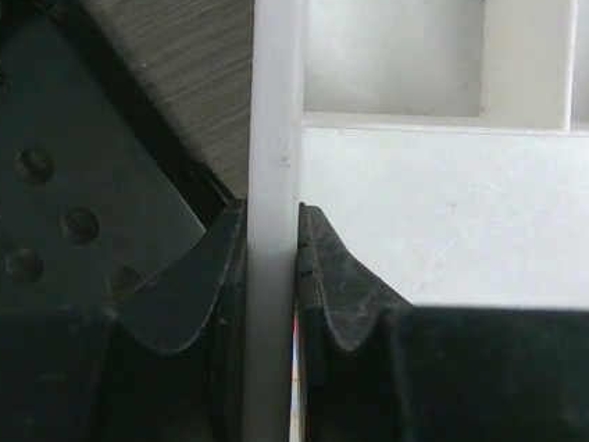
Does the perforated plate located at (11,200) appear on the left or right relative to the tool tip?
left

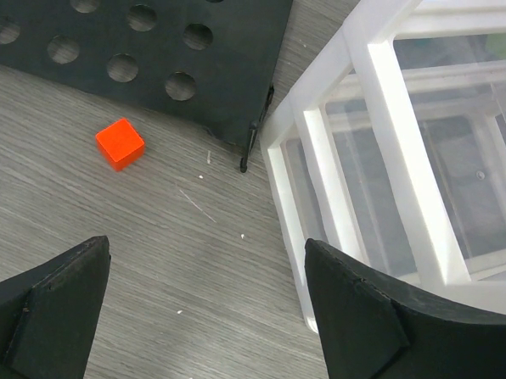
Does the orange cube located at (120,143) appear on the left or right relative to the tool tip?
left

